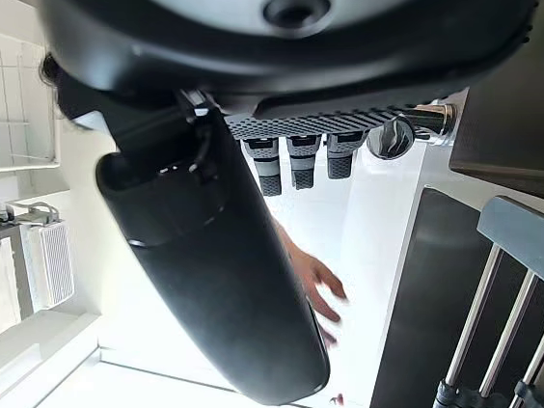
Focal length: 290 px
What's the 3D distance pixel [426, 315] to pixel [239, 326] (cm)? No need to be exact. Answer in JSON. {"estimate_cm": 39}
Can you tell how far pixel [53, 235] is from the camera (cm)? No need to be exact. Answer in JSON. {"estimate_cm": 125}
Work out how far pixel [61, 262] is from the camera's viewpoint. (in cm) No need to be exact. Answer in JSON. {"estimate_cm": 129}
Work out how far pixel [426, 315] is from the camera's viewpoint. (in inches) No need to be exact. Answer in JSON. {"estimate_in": 15}
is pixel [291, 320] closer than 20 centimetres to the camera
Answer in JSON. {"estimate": true}
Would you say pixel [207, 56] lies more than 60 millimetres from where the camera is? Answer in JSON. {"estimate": false}
